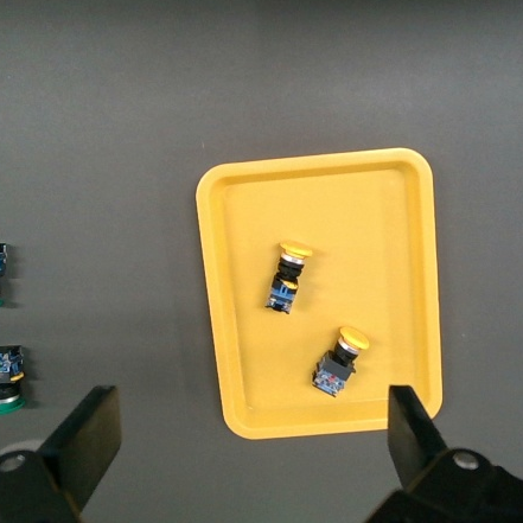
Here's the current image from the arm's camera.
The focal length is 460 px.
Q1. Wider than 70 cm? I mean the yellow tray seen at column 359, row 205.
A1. No

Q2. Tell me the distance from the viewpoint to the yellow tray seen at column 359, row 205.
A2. Around 54.3 cm

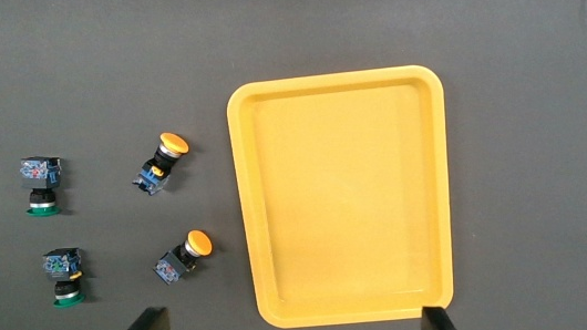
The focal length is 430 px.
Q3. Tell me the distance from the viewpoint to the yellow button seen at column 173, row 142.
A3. Around 54.4 cm

